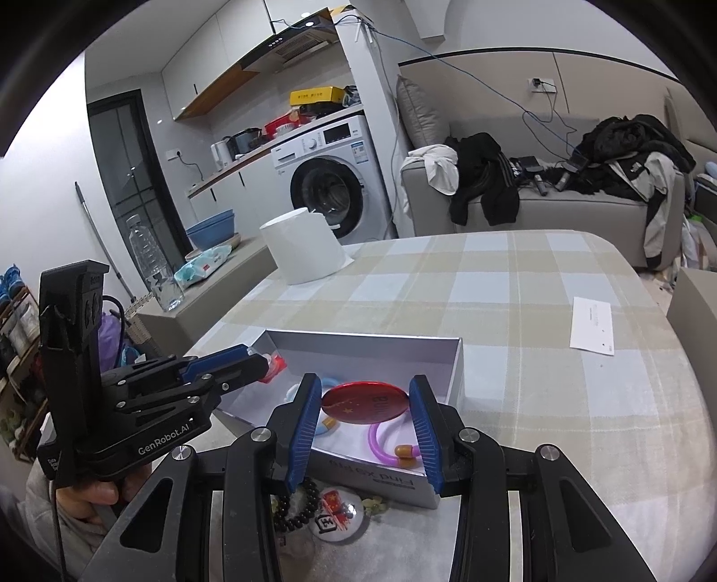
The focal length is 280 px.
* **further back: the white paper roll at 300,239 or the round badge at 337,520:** the white paper roll
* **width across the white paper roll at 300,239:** 11.8 cm
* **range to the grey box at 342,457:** 12.3 cm
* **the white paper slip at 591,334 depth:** 20.4 cm
